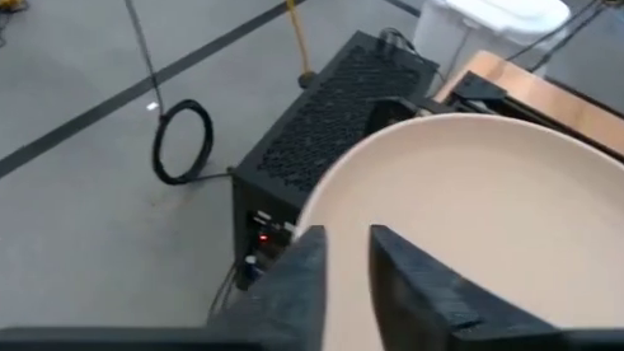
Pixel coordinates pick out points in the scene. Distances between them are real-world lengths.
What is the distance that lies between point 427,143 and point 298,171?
605 mm

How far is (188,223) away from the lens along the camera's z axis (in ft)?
4.25

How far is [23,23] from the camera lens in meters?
1.67

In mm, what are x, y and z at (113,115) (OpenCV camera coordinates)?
(-721, -219, 1492)

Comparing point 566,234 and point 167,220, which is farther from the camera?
point 167,220

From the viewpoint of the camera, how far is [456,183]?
0.21 meters

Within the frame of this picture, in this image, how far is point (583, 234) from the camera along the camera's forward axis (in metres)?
0.21

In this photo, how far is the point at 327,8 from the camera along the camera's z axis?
6.720ft

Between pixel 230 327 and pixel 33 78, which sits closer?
pixel 230 327

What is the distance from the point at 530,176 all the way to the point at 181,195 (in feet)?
4.14

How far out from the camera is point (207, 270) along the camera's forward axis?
1.22 meters

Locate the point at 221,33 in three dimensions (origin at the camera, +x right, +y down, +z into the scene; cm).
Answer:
(-39.6, -62.1, 180.6)

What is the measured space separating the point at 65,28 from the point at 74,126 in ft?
1.77

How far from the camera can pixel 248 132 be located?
60.71 inches

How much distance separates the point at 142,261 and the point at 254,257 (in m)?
0.43

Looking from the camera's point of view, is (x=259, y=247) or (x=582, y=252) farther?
(x=259, y=247)

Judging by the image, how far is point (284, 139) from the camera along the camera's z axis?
0.85 meters

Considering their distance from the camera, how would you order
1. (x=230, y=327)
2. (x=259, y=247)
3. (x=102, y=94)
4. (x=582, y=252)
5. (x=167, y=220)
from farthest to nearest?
1. (x=102, y=94)
2. (x=167, y=220)
3. (x=259, y=247)
4. (x=582, y=252)
5. (x=230, y=327)

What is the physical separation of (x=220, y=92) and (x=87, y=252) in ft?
2.51

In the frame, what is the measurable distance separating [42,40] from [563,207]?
6.380ft

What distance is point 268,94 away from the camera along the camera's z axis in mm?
1666

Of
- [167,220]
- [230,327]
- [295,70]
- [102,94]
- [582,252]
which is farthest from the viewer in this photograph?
[295,70]

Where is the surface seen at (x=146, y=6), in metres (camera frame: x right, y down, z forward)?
(-0.742, -0.756, 1.843)
